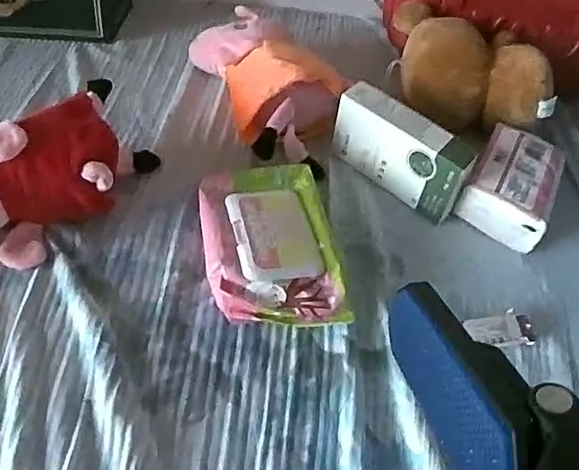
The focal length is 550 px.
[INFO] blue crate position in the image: no blue crate visible
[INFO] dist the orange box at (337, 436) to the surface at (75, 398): no orange box in this image
